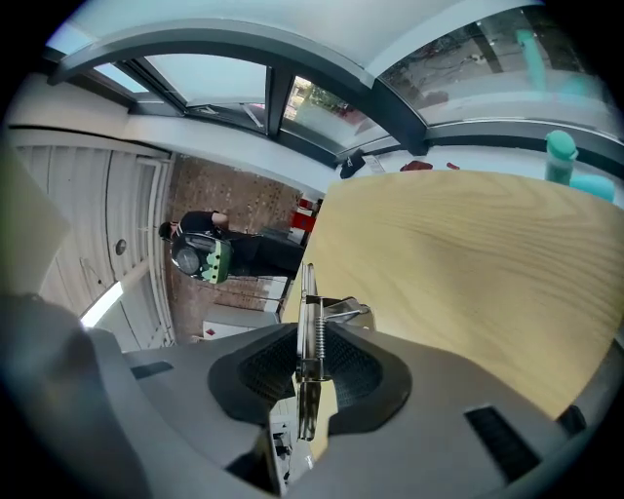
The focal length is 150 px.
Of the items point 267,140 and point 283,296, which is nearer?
point 267,140

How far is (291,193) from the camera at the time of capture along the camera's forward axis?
246.7cm

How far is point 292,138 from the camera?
1158 millimetres

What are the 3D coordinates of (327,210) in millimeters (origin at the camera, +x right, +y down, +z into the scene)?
(45, -132, 472)

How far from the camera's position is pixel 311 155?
4.156ft

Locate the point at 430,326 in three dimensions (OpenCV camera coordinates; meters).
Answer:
(0.133, 0.086, 0.131)

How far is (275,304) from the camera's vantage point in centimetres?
326.6

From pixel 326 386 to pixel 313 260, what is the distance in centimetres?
34.7

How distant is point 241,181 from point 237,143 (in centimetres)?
123.0

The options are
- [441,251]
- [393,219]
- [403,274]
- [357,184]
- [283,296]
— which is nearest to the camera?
[441,251]

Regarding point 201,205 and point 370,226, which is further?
point 201,205

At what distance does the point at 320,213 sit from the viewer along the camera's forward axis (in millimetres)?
520

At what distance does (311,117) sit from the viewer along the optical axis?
101.0 centimetres

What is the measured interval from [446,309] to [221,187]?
280.9 cm

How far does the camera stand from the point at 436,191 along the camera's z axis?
15.7 centimetres

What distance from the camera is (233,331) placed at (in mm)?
2510

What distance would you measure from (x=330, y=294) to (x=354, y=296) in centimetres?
8.8

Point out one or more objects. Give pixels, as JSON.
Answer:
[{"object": "clipboard", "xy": [307, 313]}, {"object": "table", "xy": [468, 263]}]
